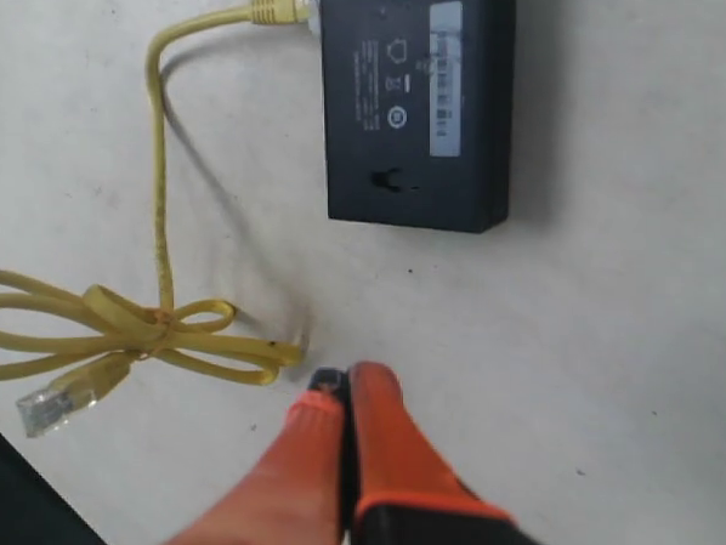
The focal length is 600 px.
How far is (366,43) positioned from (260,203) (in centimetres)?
9.0

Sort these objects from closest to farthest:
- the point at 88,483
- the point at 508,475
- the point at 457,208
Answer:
the point at 457,208, the point at 508,475, the point at 88,483

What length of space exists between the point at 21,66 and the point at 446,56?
0.830 feet

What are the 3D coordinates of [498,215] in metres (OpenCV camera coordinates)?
(0.039, -0.016, 0.172)

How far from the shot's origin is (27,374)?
0.624ft

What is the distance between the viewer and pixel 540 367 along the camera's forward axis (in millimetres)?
190

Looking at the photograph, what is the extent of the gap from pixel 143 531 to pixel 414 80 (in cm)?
31.0

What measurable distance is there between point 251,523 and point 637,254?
136mm

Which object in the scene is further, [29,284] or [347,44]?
[29,284]

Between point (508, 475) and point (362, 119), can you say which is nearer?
point (362, 119)

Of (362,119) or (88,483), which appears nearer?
(362,119)

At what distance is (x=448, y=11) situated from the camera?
0.495 ft

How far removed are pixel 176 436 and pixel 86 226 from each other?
11.7 centimetres

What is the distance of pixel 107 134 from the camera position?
278mm

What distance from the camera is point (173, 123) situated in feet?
0.826

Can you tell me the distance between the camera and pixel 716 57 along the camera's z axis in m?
0.144

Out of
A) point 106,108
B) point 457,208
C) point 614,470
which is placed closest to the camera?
point 457,208

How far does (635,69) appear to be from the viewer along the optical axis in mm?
154

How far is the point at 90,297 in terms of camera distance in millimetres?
191

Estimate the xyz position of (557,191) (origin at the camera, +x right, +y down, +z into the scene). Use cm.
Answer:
(5.6, -2.3, 17.2)

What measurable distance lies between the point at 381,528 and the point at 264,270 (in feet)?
0.604

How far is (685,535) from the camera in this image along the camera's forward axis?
0.180 metres

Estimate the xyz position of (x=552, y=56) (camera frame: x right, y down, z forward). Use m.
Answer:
(0.052, -0.059, 0.164)
